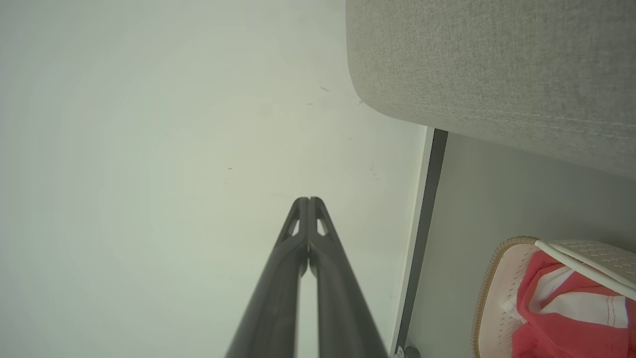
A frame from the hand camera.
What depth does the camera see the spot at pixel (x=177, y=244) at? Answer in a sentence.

It's roughly 697 mm from the lens.

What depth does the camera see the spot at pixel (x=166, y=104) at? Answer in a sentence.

It's roughly 541 mm from the lens.

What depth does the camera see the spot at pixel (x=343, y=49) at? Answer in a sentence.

It's roughly 538 mm from the lens.

